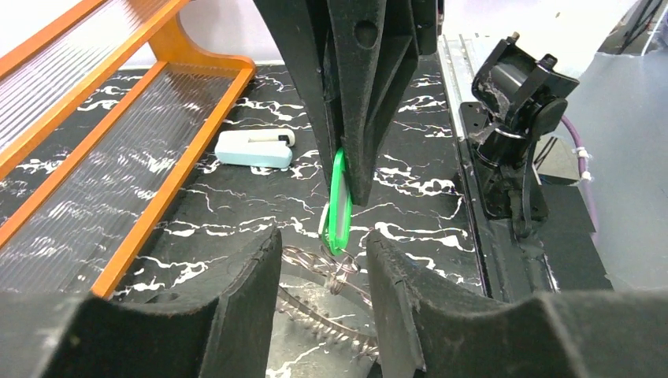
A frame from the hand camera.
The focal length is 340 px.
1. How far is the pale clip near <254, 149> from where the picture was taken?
453 millimetres.
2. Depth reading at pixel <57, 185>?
461 millimetres.
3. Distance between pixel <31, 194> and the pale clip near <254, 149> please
327 millimetres.
